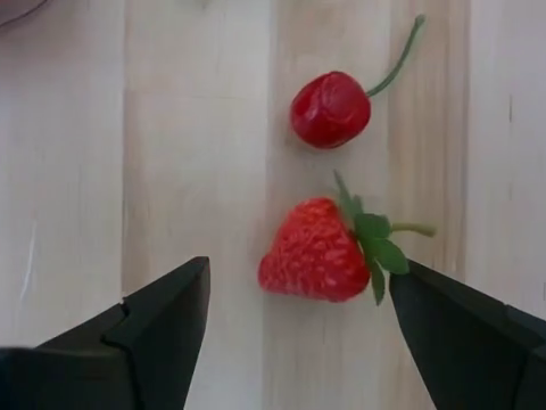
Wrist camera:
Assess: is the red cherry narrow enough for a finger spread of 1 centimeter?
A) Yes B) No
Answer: B) No
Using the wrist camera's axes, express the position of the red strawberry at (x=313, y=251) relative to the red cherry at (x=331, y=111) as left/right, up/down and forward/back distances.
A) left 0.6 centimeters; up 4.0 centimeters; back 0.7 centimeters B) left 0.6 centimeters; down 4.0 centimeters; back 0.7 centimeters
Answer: B) left 0.6 centimeters; down 4.0 centimeters; back 0.7 centimeters
